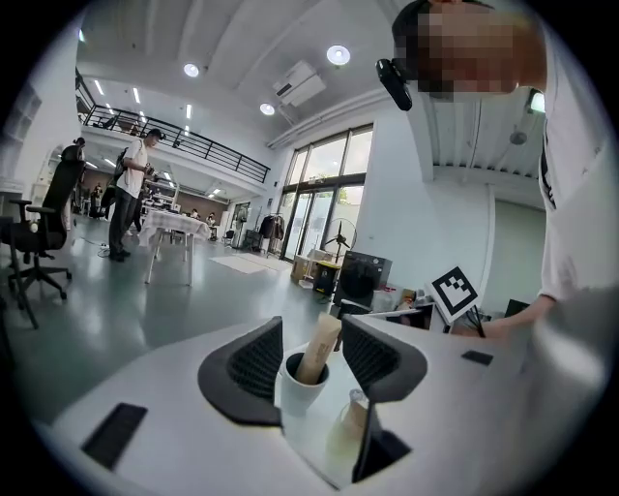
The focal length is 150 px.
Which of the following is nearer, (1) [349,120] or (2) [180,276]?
(2) [180,276]

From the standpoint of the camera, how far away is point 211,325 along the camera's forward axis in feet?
3.010

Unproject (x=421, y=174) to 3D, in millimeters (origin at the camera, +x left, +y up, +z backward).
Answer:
(-1938, 1251, -2011)

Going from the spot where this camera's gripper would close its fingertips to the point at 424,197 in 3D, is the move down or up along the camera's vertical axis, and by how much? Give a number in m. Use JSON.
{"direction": "up", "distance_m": 0.875}

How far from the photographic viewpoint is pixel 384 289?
160.9 centimetres

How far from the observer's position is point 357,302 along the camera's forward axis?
1.775m

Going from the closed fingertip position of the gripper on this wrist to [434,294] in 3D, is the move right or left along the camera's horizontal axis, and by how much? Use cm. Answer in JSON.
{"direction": "right", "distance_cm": 15.3}

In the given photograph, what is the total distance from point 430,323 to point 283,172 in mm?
5680

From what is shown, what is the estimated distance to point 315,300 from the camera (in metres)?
2.013

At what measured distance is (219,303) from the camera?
4.099 ft

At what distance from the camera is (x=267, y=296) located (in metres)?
1.749

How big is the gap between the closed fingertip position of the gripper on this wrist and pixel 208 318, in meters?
1.323

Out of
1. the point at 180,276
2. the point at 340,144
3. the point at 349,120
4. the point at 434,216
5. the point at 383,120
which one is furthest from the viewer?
the point at 340,144

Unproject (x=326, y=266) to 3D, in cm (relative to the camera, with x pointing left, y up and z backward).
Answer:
(-28.3, -33.2, -239.3)

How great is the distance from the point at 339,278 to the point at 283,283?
97.7 cm

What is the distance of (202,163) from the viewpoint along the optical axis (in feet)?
12.166

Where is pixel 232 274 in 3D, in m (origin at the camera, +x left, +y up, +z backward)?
(1.223, -0.442, -2.149)

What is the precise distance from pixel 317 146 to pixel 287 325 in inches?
204.65

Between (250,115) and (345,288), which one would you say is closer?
(345,288)

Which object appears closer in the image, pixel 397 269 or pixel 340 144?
pixel 397 269

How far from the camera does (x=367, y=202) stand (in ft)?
8.800

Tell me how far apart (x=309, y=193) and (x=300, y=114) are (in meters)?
3.167

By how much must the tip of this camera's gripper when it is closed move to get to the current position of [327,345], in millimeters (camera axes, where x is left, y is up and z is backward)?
(-24, -120, -118)

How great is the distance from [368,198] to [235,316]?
2.846 metres

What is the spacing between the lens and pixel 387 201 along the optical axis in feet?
7.900

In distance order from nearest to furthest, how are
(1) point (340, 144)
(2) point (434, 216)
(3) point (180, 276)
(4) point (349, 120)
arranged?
(3) point (180, 276)
(2) point (434, 216)
(4) point (349, 120)
(1) point (340, 144)

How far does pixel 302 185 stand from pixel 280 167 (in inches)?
58.54
